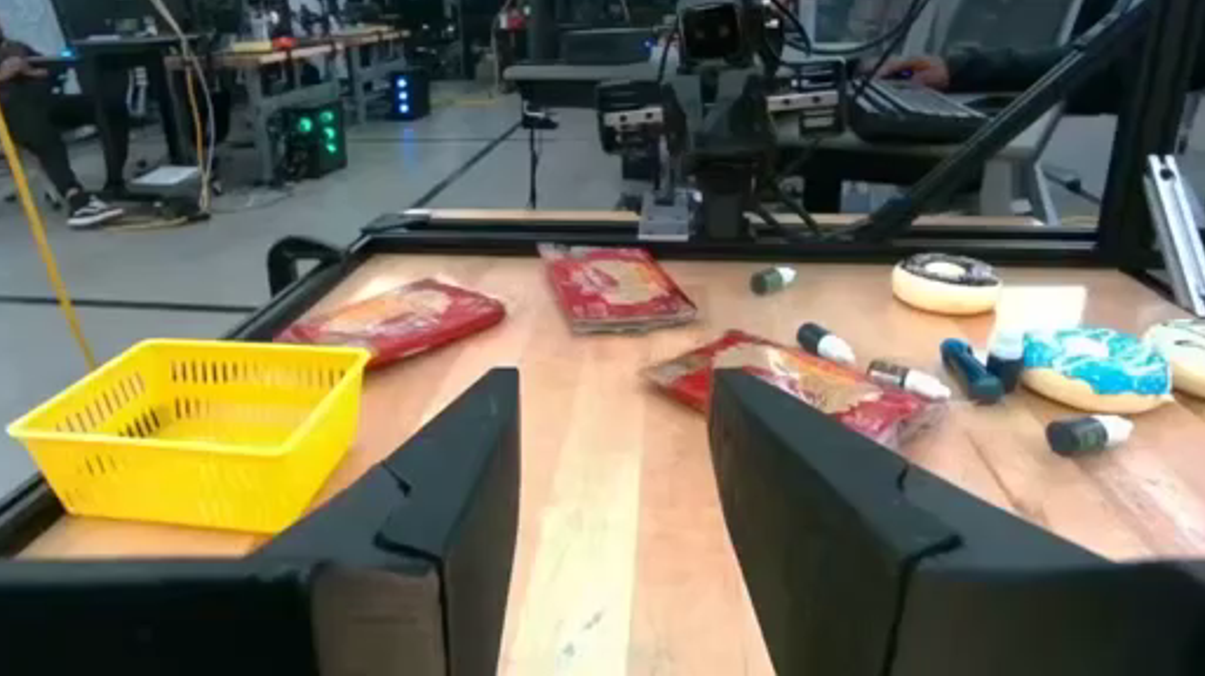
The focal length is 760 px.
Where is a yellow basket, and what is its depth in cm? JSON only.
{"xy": [245, 456], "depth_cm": 35.0}
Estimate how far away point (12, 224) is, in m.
3.941
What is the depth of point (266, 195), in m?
4.324
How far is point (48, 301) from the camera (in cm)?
297.0
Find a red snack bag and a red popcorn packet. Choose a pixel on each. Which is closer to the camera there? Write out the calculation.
Red snack bag: pixel (621, 296), depth ~ 63.1 cm
Red popcorn packet: pixel (402, 322), depth ~ 57.4 cm
Depths: 57.4 < 63.1
Closer: red popcorn packet
